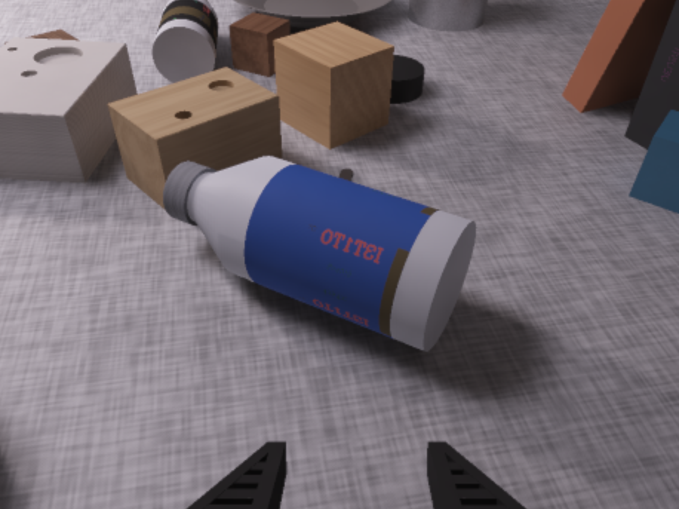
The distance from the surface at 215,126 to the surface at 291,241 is 11.2 centimetres.
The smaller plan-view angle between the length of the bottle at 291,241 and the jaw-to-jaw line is 27 degrees.
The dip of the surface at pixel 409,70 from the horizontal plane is 1 degree.
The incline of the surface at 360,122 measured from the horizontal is 90 degrees.
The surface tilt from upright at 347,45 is 90 degrees.
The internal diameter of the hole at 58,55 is 3.0 centimetres.
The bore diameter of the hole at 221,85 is 1.5 centimetres.
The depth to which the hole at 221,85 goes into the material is 0.4 centimetres.
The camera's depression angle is 40 degrees.
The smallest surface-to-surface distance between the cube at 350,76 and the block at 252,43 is 5.9 centimetres.
